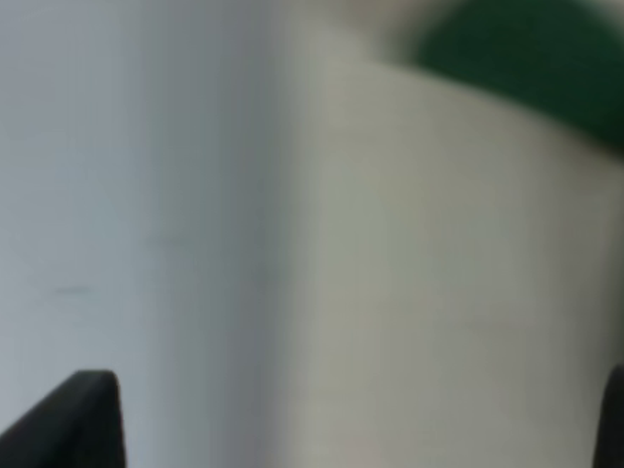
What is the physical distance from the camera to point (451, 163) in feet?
0.81

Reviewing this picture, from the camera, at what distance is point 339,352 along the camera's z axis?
26.1 cm

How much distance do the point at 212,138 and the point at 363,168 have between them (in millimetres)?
44

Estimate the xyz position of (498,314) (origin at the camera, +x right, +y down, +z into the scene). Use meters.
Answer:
(0.056, 0.024, 0.258)

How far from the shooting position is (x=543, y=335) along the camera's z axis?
0.26 m

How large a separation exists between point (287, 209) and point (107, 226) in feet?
0.17

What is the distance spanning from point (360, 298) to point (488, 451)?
0.208ft

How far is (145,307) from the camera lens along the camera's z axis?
258mm

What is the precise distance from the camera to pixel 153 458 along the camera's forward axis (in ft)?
0.88

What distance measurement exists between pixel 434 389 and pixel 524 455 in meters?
0.04

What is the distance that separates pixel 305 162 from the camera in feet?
0.81

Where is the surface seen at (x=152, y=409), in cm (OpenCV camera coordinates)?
(-4.9, 5.3, 26.5)

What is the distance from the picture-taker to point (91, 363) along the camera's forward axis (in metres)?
0.26

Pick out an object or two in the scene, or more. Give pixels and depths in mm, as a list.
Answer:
- long dark green strap handle (569, 60): 239 mm

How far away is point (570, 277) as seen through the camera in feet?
0.84
